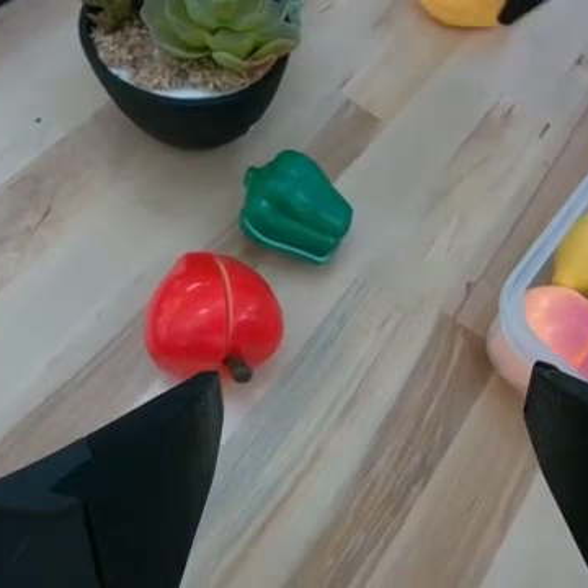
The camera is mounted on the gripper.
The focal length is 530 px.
Hey, the gripper's getting a bit close to the green pepper — which way should it scoot sideways to line up? Left.
Horizontally in the frame, is the red toy fruit seen at <213, 329> to the right or left of the hand? Left.
Image-space vertical direction needed to move the green pepper onto the red toy fruit seen at <213, 329>: up or down? Down.
